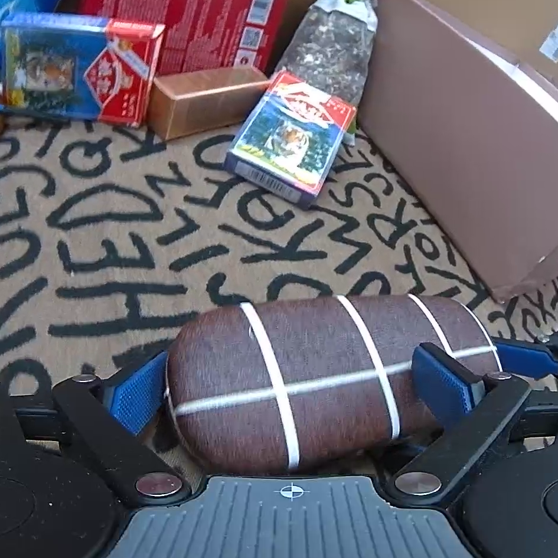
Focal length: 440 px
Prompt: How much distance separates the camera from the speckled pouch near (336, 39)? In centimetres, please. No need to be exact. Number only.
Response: 30

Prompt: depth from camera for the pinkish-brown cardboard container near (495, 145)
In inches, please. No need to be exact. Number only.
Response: 10

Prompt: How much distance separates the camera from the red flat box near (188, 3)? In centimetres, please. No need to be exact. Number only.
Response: 24

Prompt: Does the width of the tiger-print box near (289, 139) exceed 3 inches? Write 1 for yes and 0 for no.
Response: 0

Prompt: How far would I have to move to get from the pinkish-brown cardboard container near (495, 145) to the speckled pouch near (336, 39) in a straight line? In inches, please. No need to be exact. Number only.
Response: 5

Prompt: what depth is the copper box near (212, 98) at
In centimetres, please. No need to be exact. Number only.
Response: 25

